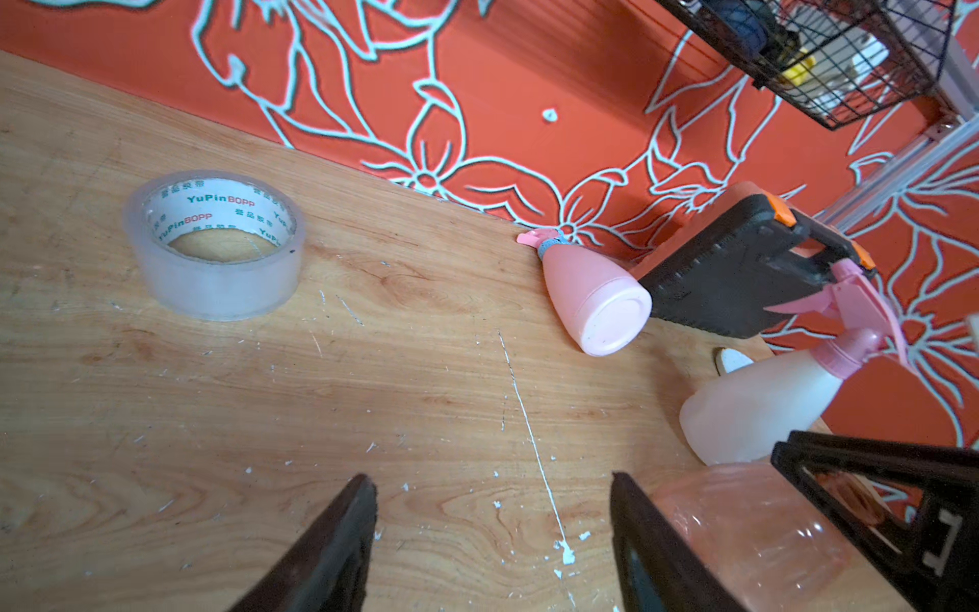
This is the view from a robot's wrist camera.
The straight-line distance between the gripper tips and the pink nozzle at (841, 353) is 33.7 cm.
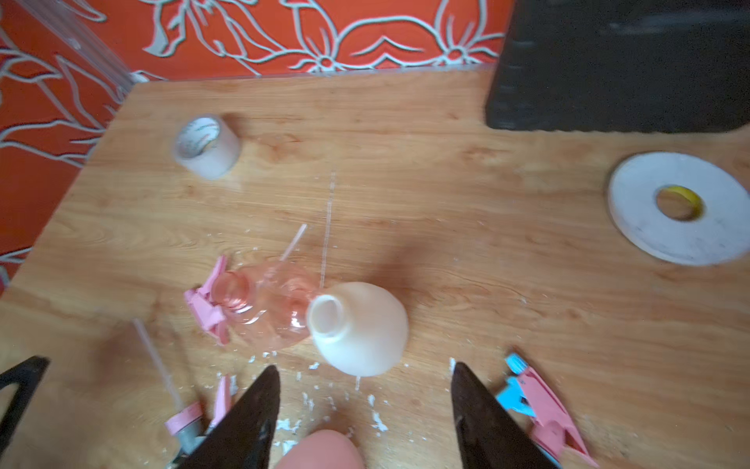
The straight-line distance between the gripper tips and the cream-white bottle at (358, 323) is 8.8 cm.
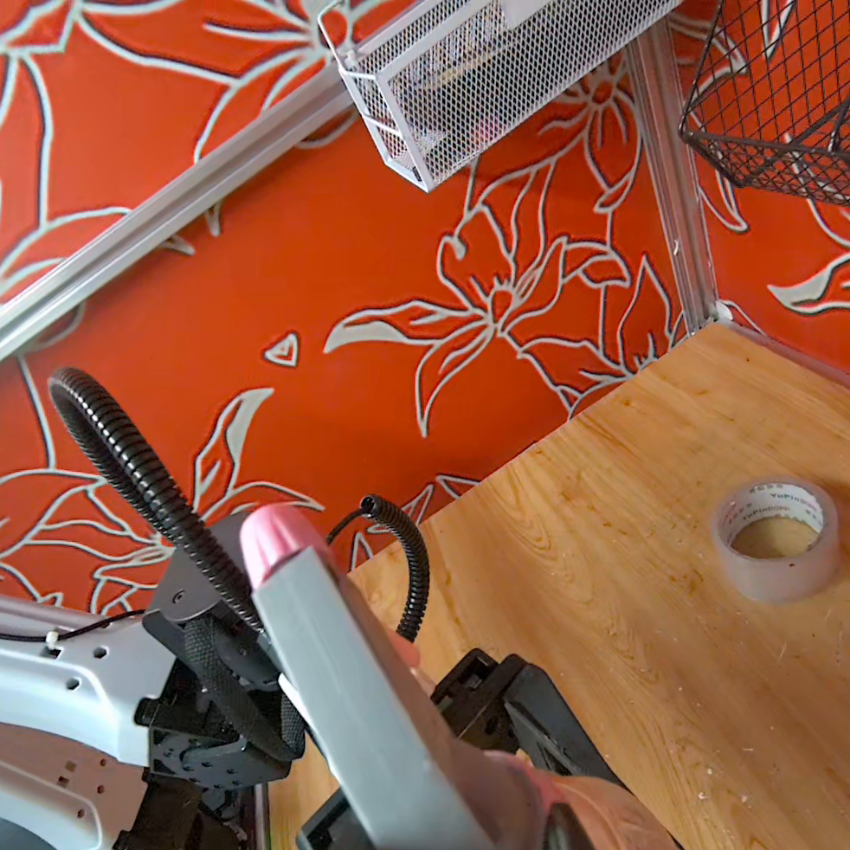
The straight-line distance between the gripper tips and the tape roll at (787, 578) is 44.9 cm.
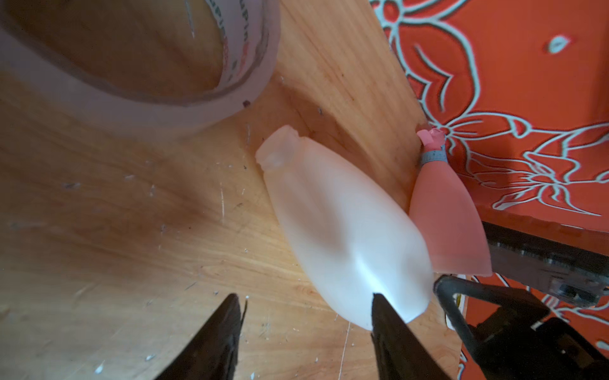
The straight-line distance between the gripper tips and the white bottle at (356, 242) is 4.1 cm.
